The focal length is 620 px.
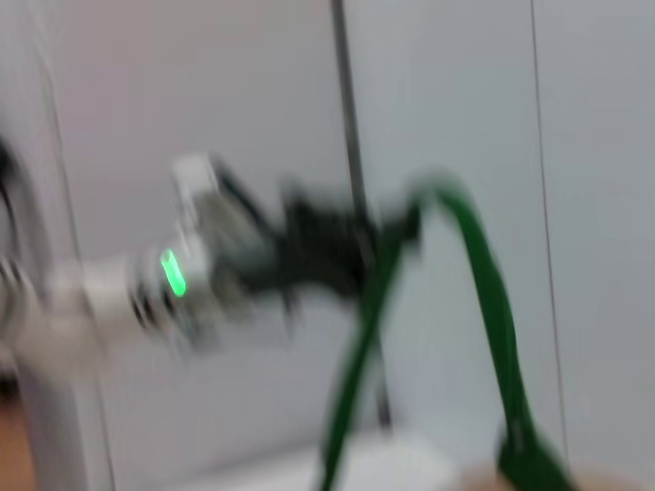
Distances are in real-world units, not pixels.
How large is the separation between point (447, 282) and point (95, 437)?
0.467 meters

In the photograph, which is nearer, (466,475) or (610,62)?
(610,62)

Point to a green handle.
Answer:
(482, 285)

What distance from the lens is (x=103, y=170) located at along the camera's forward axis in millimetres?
746

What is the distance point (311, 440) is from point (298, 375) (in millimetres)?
93

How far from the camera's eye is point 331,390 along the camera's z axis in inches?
34.21

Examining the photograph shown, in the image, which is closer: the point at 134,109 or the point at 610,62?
the point at 610,62

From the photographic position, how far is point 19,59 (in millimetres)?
702

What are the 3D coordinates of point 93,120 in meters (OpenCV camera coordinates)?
(-0.284, -0.150, 0.737)

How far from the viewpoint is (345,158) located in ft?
2.830

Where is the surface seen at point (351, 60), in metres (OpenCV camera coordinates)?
(0.023, -0.252, 0.842)

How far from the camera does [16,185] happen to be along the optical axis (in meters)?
0.713

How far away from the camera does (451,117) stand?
0.645m

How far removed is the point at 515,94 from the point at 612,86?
0.107m

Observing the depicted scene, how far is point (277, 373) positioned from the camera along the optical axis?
0.842 metres

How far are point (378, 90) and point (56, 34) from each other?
15.02 inches

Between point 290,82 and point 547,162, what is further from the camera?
point 290,82

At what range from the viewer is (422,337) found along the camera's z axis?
77.2cm
